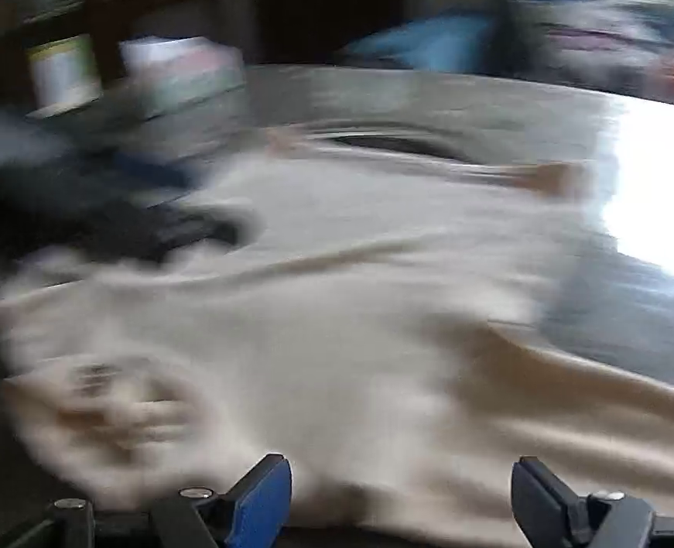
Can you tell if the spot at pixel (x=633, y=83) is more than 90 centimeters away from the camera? Yes.
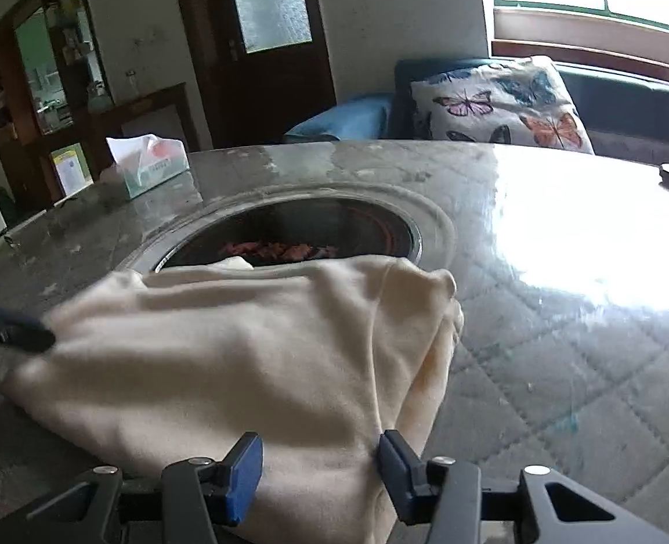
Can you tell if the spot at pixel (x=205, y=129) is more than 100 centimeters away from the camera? Yes.
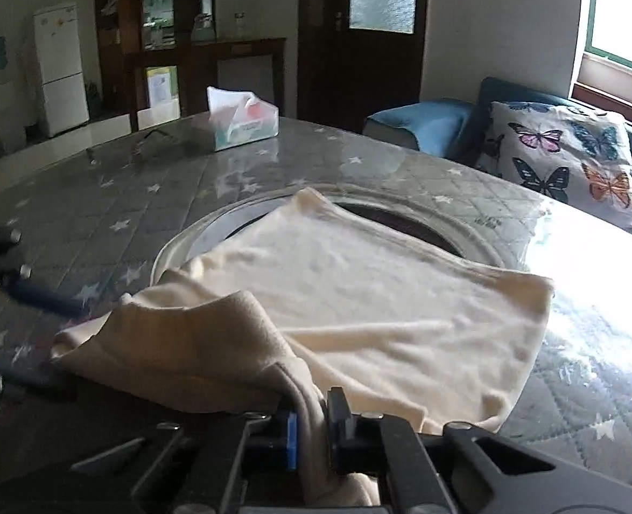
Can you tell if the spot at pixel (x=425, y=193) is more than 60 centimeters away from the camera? No.
